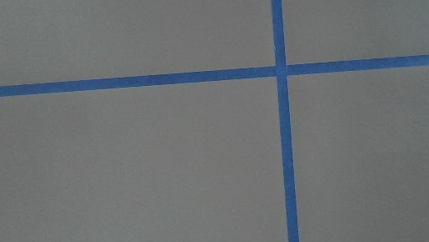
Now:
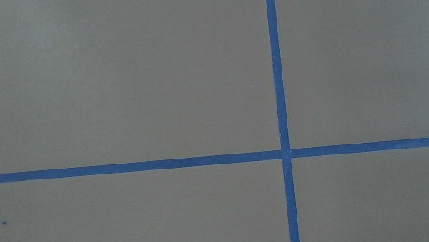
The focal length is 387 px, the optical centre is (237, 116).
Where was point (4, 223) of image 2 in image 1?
out of view
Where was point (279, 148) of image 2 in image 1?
[274, 64]
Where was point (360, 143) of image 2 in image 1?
[367, 58]
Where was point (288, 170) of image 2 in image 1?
[283, 88]
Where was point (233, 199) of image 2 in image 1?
[220, 120]
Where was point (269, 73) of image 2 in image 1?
out of view
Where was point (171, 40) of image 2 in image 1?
out of view
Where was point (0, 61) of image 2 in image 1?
out of view
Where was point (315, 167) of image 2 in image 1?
[314, 86]
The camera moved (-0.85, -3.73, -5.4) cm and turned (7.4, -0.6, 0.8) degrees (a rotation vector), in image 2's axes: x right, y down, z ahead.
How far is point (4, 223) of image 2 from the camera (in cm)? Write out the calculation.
Same point in image 1: out of view, so can't triangulate
Depth: about 42.5 cm
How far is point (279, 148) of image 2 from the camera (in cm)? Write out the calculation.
Same point in image 1: (274, 64)
Lens distortion: small
Without the rotation = (274, 64) rotated by (-7.4, 0.6, -0.8) degrees = (277, 114)
Disparity in y = 114 - 148 = -34 px
Pixels from centre = 114 - 116 = -2 px
Depth = (focal length * move down - pixels from centre * move ahead) / disparity = (387 * (-3.73) - (-2) * (-5.4)) / (-34) = (-1443.51 - 10.8) / (-34) = -1454.31 / (-34) = 42.8 cm
